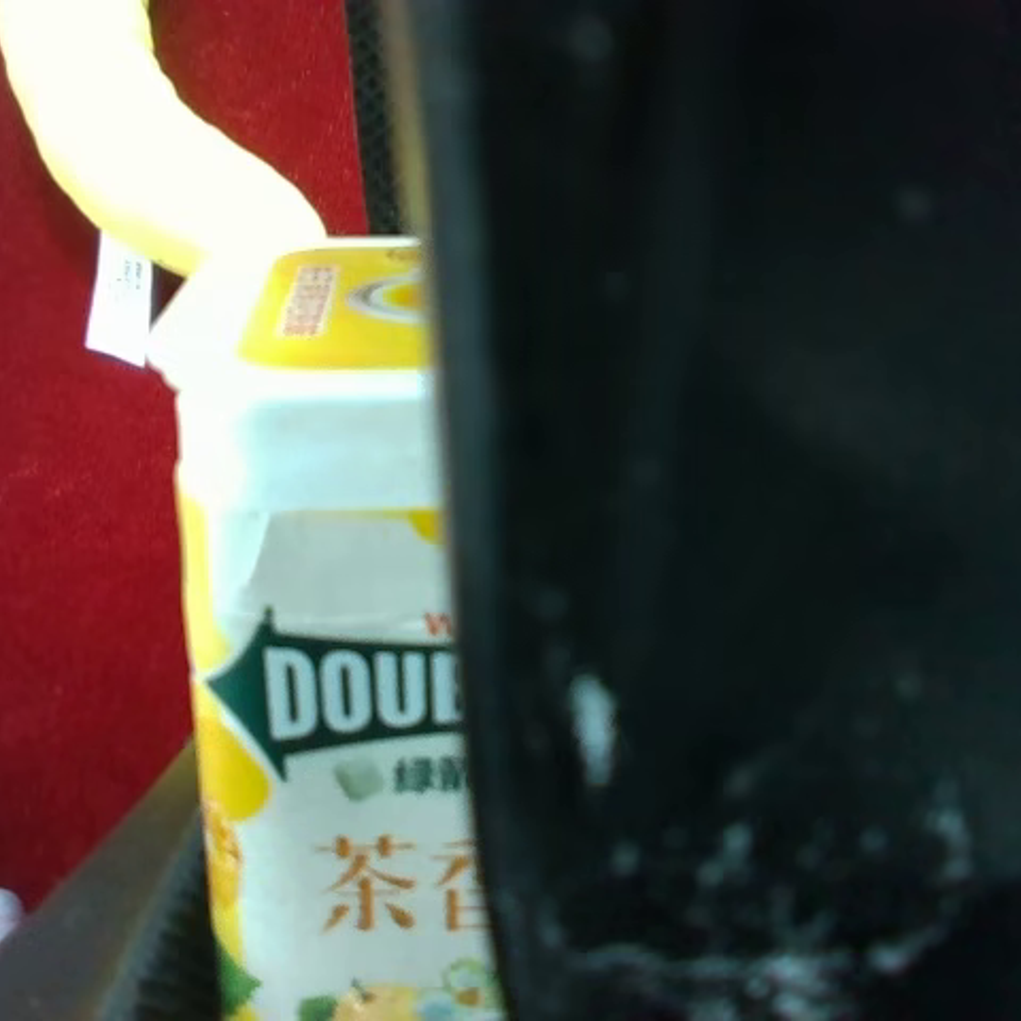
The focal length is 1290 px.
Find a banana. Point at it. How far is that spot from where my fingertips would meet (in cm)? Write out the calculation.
Where the fingertips would meet: at (497, 815), depth ≈ 12.0 cm
Banana: at (160, 179), depth ≈ 38.4 cm
Forward = object depth − fingertip depth = 38.4 − 12.0 = 26.4 cm
Right of the fingertips ≈ -9.1 cm
Down from the fingertips ≈ -12.6 cm
Total distance = √(forward² + right² + down²) = √(26.4² + (-9.1)² + (-12.6)²) = 30.6 cm
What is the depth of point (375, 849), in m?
0.076
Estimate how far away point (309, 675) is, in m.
0.073
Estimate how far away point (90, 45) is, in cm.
39.4
